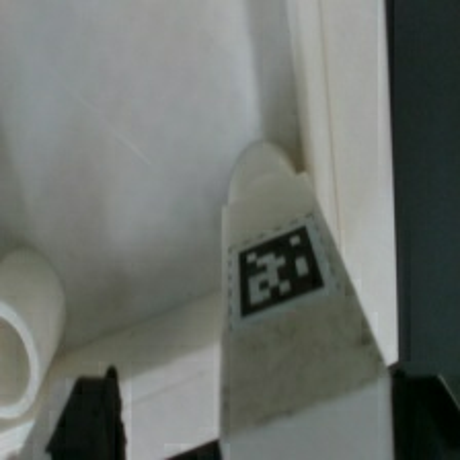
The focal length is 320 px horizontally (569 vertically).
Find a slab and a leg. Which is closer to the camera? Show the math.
Slab: at (124, 144), depth ≈ 14.2 cm
Leg: at (278, 288), depth ≈ 8.3 cm
Comparison: 8.3 < 14.2
Closer: leg
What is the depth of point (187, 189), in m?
0.147
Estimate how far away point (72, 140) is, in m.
0.141
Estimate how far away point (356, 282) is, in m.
0.129
